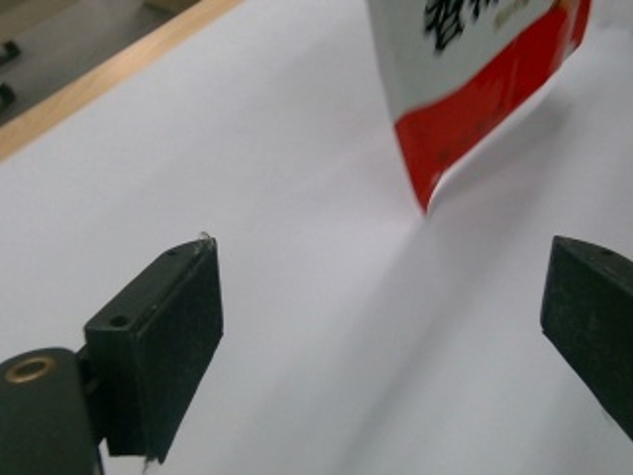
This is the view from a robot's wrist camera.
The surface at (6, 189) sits 322 millimeters from the camera.
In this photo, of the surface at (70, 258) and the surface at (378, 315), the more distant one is the surface at (70, 258).
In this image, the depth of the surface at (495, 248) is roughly 223 millimeters.
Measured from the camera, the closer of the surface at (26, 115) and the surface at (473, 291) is the surface at (473, 291).
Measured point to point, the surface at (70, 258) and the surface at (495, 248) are 252 millimeters apart.
